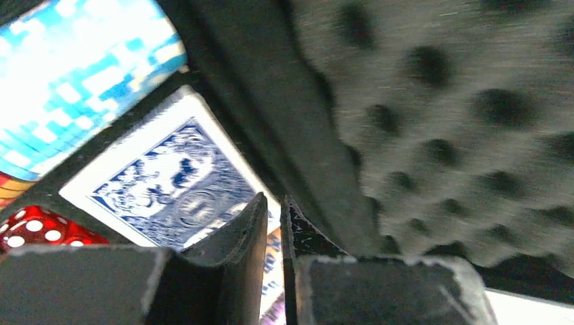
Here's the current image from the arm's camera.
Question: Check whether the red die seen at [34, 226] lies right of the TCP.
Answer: no

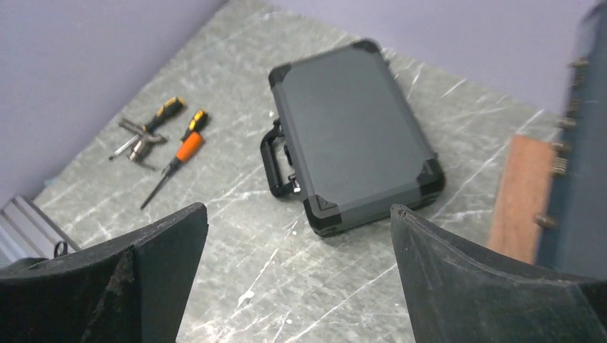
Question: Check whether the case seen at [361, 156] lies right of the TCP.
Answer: yes

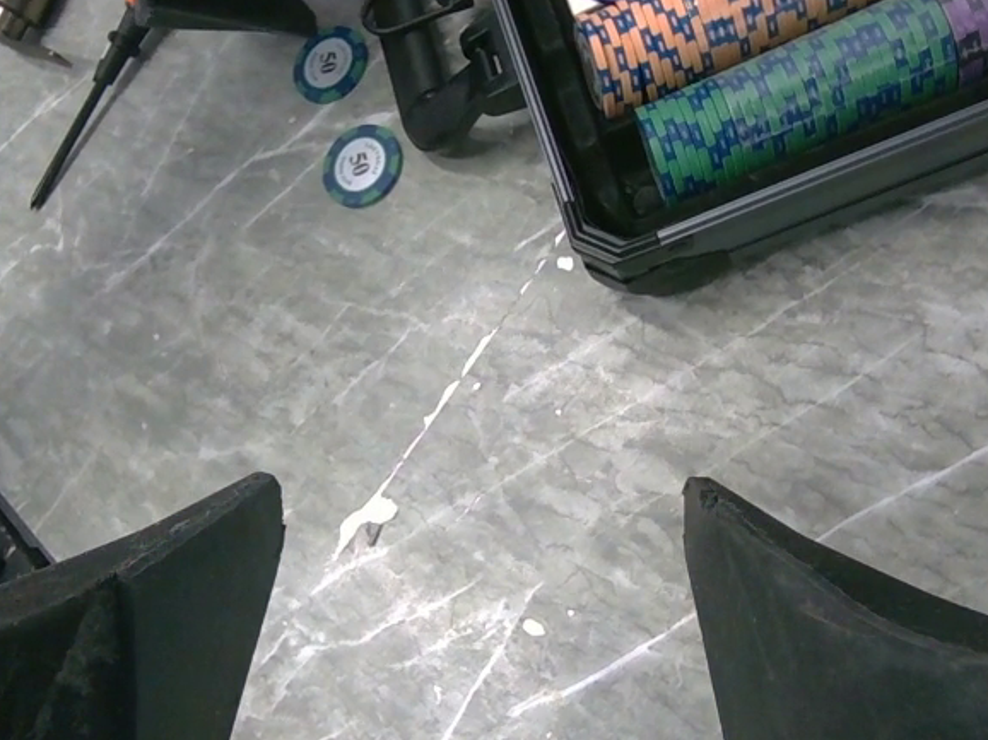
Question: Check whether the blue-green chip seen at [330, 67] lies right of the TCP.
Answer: no

